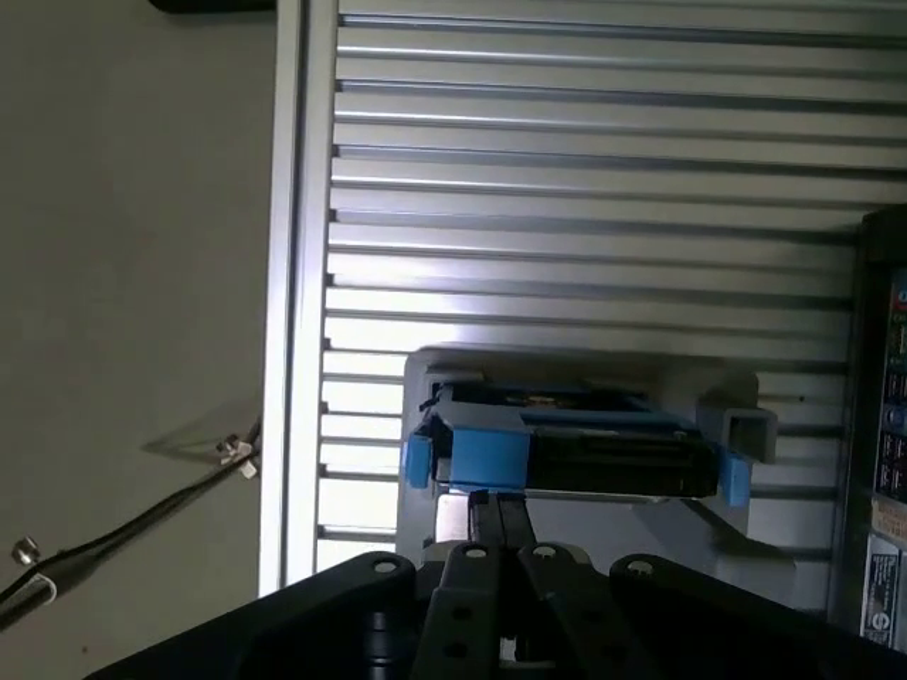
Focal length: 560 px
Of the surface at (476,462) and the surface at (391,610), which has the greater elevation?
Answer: The surface at (391,610)
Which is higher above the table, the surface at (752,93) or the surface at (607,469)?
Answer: The surface at (607,469)
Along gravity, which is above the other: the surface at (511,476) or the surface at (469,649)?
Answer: The surface at (469,649)
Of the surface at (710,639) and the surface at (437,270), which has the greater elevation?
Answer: The surface at (710,639)
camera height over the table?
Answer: 34.6 cm
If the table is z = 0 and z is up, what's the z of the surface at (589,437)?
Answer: 15.0 cm
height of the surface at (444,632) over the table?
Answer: 26.9 cm
